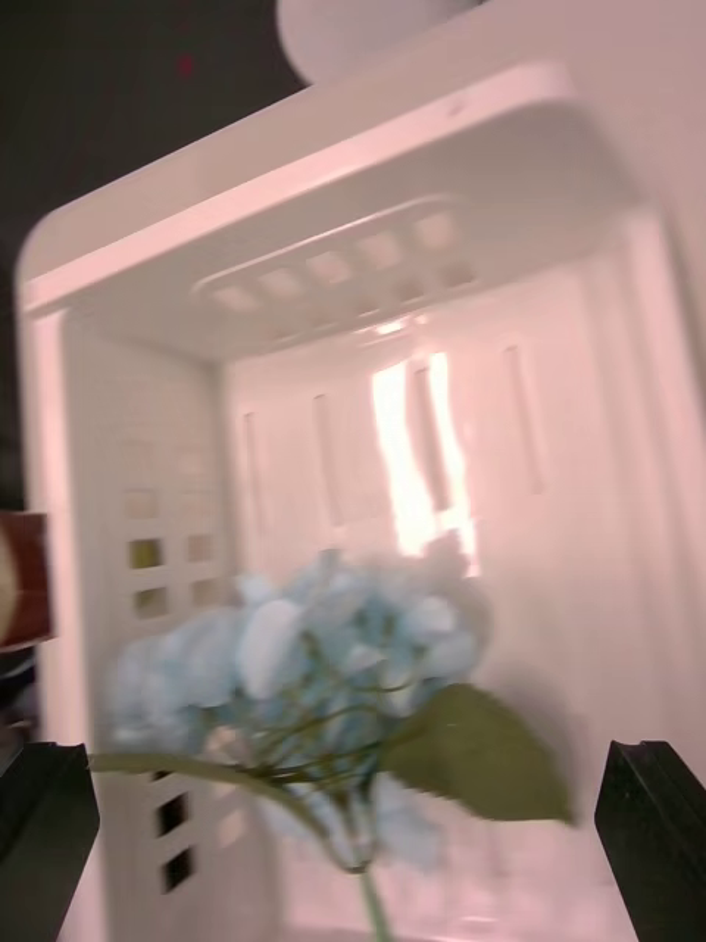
[INFO] true width of the big dark green leaf at column 477, row 751: 3.1 inches.
[INFO] the big dark green leaf at column 477, row 751 depth: 10.1 inches.
